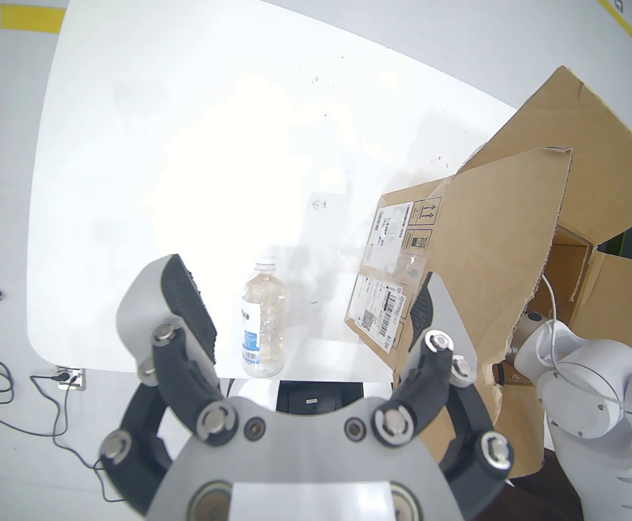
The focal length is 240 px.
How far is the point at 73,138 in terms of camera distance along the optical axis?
0.301 metres

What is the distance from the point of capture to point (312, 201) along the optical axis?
389 mm

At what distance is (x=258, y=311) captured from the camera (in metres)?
0.315

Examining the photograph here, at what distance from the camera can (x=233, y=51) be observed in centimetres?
33.0

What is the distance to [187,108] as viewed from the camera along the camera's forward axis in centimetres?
33.0

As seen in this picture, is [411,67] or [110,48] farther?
[411,67]

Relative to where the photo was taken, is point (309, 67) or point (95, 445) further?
point (95, 445)

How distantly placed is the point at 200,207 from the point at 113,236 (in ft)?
0.430

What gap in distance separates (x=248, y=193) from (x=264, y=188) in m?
0.027

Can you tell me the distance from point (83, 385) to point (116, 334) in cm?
91.4

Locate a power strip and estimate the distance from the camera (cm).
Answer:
(69, 376), 87.5 cm

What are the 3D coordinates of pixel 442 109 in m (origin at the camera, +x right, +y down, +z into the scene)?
(0.249, -0.284, 0.417)

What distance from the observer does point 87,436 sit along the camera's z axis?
913mm

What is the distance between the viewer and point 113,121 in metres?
0.311

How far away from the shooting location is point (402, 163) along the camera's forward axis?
414 millimetres

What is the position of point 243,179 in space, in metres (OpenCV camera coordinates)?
(-0.099, -0.129, 0.361)

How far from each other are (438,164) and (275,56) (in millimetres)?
331

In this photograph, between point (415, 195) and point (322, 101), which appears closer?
point (415, 195)
